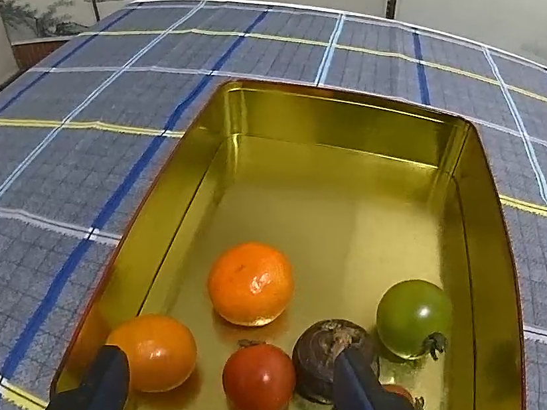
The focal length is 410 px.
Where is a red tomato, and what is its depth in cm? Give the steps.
Pixel: (259, 380)
Opposite edges: (224, 390), (294, 375)
Apparent size = √((294 - 224)² + (390 - 375)²) = 72 px
Physical size ≈ 2.9 cm
Depth = focal length · physical size / apparent size = 410 · 2.9 / 72 = 16.5 cm
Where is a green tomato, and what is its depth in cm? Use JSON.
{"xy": [415, 319], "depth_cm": 16.3}
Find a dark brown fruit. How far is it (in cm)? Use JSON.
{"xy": [320, 352], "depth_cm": 16.2}
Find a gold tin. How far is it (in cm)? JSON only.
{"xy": [490, 223], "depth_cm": 18.5}
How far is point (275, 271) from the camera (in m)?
0.182
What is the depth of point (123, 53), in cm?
42.8
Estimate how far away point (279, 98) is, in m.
0.264
